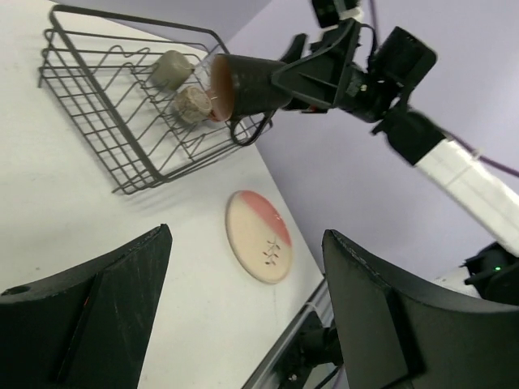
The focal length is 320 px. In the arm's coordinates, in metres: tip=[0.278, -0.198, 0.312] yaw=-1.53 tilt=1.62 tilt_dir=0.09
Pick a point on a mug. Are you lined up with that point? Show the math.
Mug: pixel (251, 83)
Where the gripper would land if it went straight down: (15, 359)
Offset right in the image ≈ 0.024 m
Offset up in the image ≈ 0.215 m
Image right, in the arm's axes = (cos(yaw), sin(yaw)) = (cos(-1.53), sin(-1.53)) = (0.041, -0.999)
Image up, in the arm's axes = (-sin(yaw), cos(yaw)) = (0.999, 0.041)
Move = offset right * image right + offset up * image up = 0.024 * (0.041, -0.999) + 0.215 * (0.999, 0.041) = (0.216, -0.015) m
Goal = tip + move = (0.278, -0.198) + (0.216, -0.015) = (0.494, -0.213) m
Length of the move = sqrt(0.216^2 + (-0.015)^2) = 0.217 m
Lined up (within 0.02 m)? 0.217 >= 0.02, so no
